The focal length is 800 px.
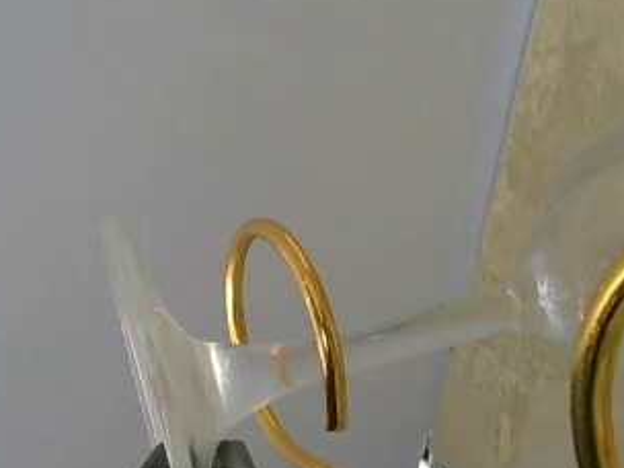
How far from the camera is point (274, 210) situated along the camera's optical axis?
49.9 cm

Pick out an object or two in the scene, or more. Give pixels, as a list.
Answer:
- clear wine glass [161,360]

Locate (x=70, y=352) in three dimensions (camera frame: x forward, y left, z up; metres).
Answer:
(0.478, 0.149, -0.072)

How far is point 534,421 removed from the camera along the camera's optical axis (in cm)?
56.4

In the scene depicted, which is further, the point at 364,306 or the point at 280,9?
the point at 364,306

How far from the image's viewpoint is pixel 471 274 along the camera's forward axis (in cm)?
60.1

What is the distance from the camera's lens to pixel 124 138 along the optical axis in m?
0.43

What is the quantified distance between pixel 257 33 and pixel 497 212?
21.8 cm

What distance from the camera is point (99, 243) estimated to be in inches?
17.74

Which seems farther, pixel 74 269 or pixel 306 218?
pixel 306 218

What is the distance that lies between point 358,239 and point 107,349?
0.18 metres

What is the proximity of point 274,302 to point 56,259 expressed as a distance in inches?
6.14

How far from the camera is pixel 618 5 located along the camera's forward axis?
441mm

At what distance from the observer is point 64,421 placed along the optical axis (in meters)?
0.50

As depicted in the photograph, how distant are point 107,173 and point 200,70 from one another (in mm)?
74

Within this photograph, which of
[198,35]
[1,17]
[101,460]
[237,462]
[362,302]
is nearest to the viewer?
[237,462]

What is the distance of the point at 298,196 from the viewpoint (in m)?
0.50

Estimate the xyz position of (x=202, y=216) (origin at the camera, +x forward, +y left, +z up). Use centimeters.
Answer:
(47.5, 6.6, 1.0)
